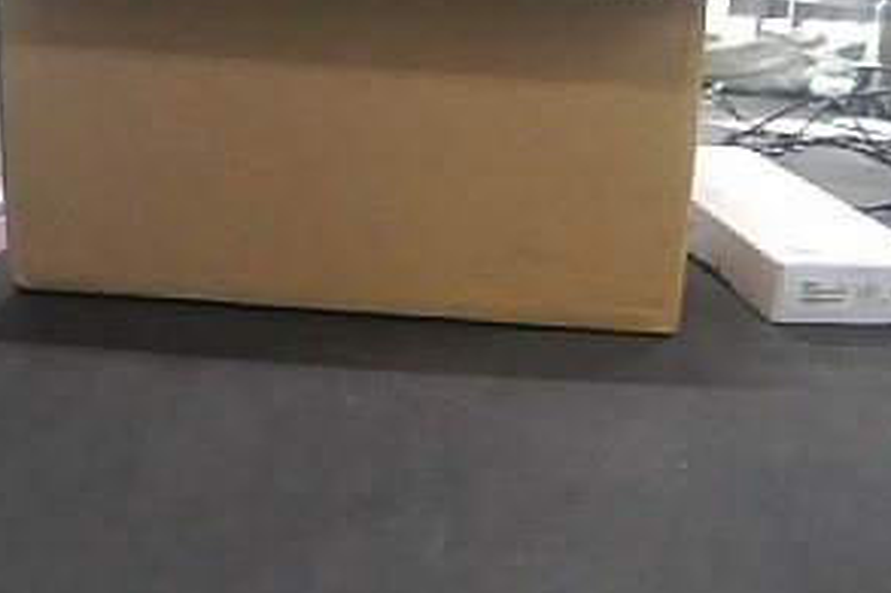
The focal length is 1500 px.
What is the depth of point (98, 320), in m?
0.948
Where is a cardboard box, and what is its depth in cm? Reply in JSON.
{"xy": [253, 117], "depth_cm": 95.1}
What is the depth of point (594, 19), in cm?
92.8
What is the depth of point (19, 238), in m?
0.978
